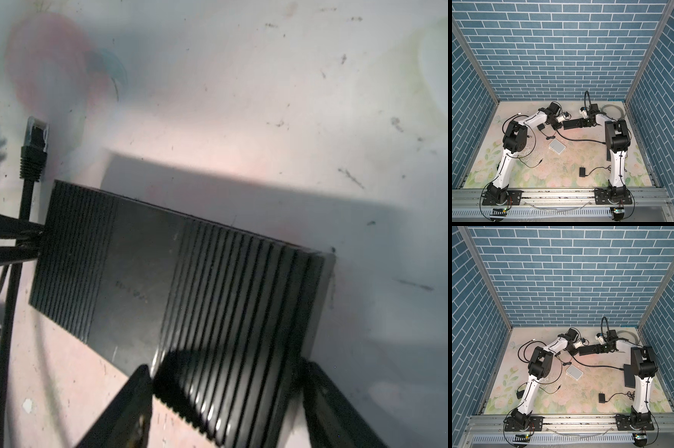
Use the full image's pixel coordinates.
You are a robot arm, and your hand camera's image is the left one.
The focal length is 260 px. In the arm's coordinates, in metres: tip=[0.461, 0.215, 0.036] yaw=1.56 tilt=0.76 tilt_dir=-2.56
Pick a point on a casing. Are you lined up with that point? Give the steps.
Casing: pixel (167, 283)
Where the gripper would land if lowered straight down: (220, 377)
Offset right in the image ≈ -0.018 m
Offset up in the image ≈ 0.031 m
Image right, in the arm's axes = (cos(yaw), sin(yaw)) = (cos(1.56), sin(1.56)) = (0.011, 1.000)
Image up, in the arm's axes = (-sin(yaw), cos(yaw)) = (-1.000, 0.011)
Move = offset right × image right + offset up × image up = -0.018 × (0.011, 1.000) + 0.031 × (-1.000, 0.011) = (-0.031, -0.018) m
Target = tip + move = (0.461, 0.215) + (-0.031, -0.018) = (0.430, 0.197) m
Length of the move = √((-0.031)² + (-0.018)²) = 0.036 m
Lined up (within 0.02 m)? 0.036 ≥ 0.02, so no
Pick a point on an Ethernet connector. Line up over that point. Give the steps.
Ethernet connector: pixel (35, 149)
Where the gripper would land if lowered straight down: (220, 377)
Offset right in the image ≈ -0.152 m
Offset up in the image ≈ 0.115 m
Image right, in the arm's axes = (cos(yaw), sin(yaw)) = (cos(1.56), sin(1.56)) = (0.011, 1.000)
Image up, in the arm's axes = (-sin(yaw), cos(yaw)) = (-1.000, 0.011)
Move = offset right × image right + offset up × image up = -0.152 × (0.011, 1.000) + 0.115 × (-1.000, 0.011) = (-0.117, -0.151) m
Target = tip + move = (0.461, 0.215) + (-0.117, -0.151) = (0.344, 0.064) m
Length of the move = √((-0.117)² + (-0.151)²) = 0.191 m
Lined up to begin with (within 0.02 m)? 0.191 ≥ 0.02, so no
